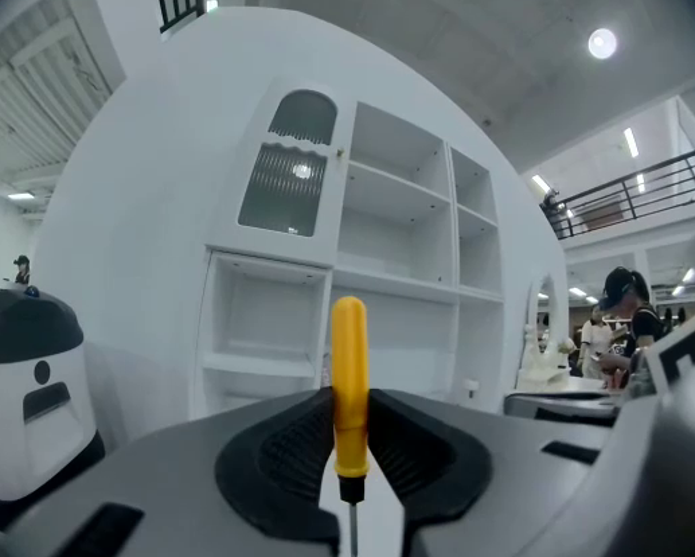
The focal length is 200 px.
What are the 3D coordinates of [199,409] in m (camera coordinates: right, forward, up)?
(-0.358, 0.369, -0.312)

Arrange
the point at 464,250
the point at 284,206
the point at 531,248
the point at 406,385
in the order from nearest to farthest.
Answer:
the point at 284,206, the point at 406,385, the point at 464,250, the point at 531,248

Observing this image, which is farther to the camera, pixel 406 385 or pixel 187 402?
pixel 406 385

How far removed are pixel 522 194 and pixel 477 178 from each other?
42.87 inches

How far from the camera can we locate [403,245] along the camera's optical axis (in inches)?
34.79

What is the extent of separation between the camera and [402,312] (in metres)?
0.847

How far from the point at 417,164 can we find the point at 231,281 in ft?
3.167

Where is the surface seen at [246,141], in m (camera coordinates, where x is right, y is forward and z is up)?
(-0.278, 0.473, 0.381)

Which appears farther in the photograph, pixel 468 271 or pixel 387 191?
pixel 468 271

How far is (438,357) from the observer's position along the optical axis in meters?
0.873

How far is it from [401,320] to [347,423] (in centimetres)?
79.1

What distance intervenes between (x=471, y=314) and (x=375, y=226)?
607 mm

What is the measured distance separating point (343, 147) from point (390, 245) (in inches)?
17.50

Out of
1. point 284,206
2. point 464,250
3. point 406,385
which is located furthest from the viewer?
point 464,250

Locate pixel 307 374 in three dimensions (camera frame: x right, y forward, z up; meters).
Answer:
(-0.098, 0.455, -0.232)

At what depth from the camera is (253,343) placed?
2.095 ft

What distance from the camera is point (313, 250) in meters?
0.485

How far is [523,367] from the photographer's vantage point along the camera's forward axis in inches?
42.10

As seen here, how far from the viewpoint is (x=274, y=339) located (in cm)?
66.3

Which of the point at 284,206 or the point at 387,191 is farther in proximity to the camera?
the point at 387,191

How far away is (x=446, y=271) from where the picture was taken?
66.3cm

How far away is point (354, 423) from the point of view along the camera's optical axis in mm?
92

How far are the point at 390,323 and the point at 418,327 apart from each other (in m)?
0.148
